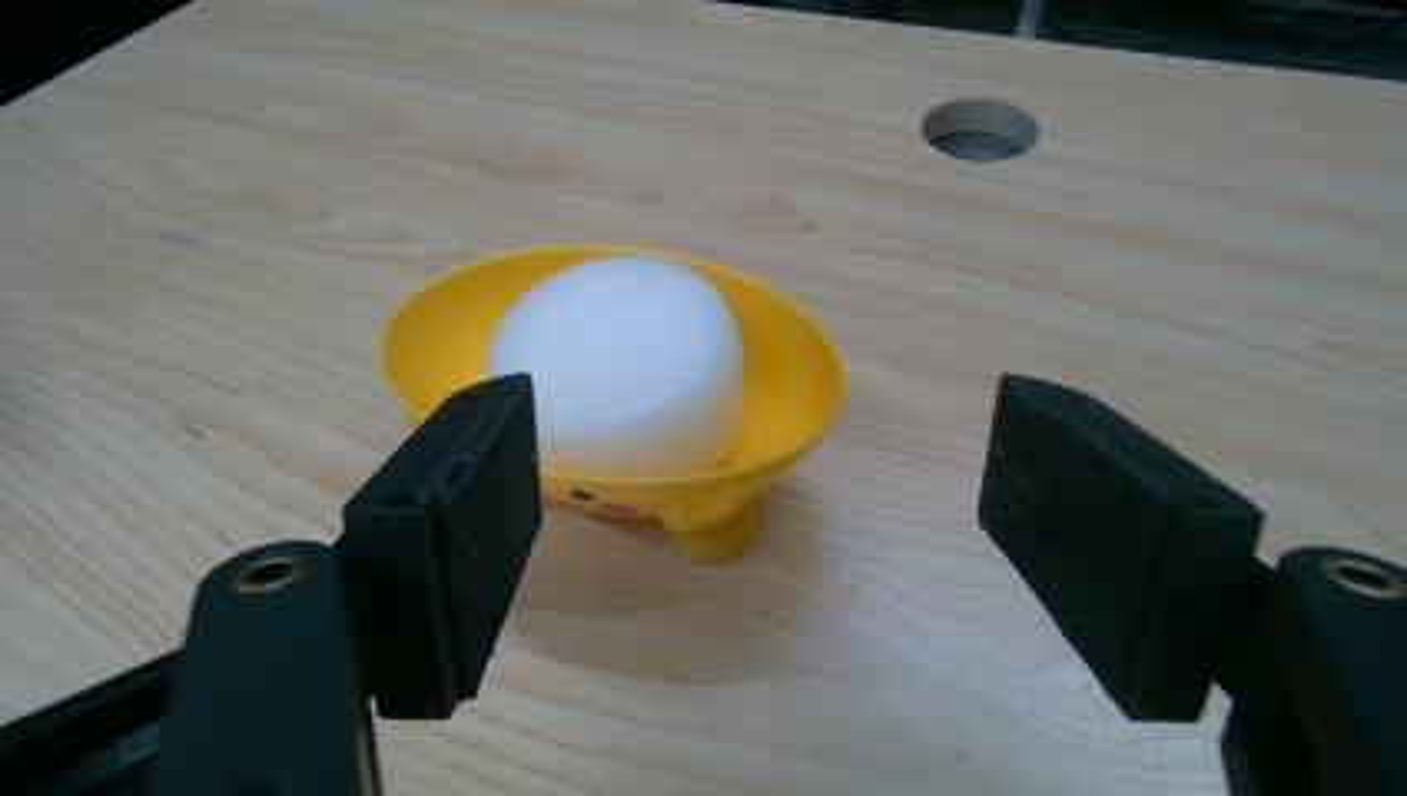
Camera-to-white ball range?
174mm
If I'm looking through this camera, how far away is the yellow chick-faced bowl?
168mm
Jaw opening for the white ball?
62mm
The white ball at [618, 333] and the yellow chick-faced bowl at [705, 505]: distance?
46mm
